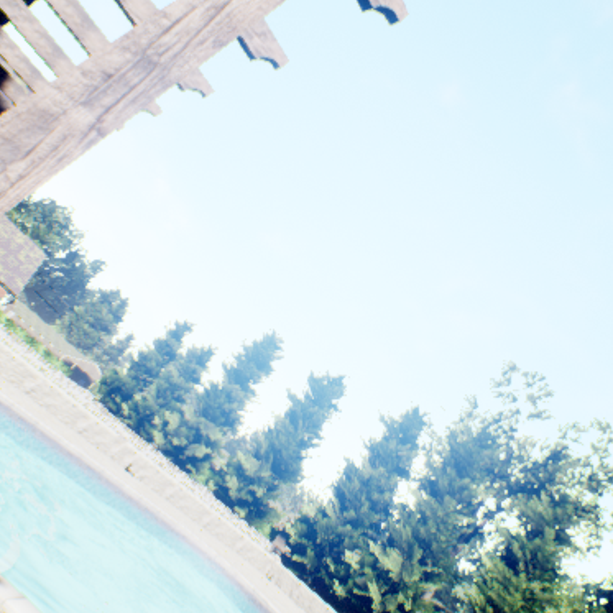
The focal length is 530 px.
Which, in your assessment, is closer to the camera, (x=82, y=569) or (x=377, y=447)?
(x=82, y=569)

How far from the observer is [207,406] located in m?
41.5

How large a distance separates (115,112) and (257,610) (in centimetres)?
1865

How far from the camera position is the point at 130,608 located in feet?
56.5

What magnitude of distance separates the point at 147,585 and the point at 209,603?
6.83ft

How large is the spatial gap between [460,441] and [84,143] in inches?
1160

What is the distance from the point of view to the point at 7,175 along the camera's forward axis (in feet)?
3.96

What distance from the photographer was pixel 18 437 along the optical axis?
15.2m

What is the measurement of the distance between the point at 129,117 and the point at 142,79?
11 cm

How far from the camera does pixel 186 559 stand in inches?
729

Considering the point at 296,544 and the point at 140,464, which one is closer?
the point at 140,464

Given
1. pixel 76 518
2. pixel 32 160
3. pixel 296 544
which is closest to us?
pixel 32 160

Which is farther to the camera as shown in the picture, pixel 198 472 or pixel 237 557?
pixel 198 472

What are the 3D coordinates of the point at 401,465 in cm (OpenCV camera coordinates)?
(579, 934, 3157)

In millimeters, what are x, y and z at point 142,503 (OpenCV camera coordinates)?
(-5104, 6154, 17597)

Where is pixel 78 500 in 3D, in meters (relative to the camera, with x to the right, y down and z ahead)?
(-6.59, 5.58, 16.41)

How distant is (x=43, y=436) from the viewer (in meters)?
15.6

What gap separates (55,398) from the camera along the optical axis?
20.4m

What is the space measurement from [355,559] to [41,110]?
28150mm

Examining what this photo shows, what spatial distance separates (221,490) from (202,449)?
755 cm

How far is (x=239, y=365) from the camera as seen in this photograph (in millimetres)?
43177

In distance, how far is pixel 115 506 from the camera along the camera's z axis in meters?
17.1

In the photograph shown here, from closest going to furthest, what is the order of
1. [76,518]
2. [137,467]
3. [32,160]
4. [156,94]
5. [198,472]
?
[32,160], [156,94], [76,518], [137,467], [198,472]
